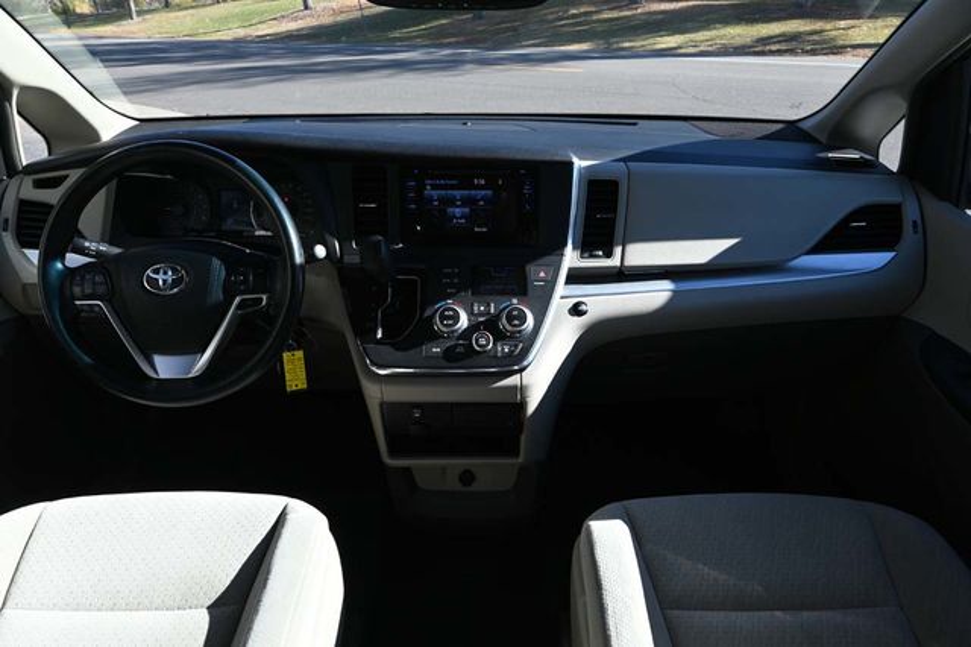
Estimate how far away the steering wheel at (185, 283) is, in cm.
96.2
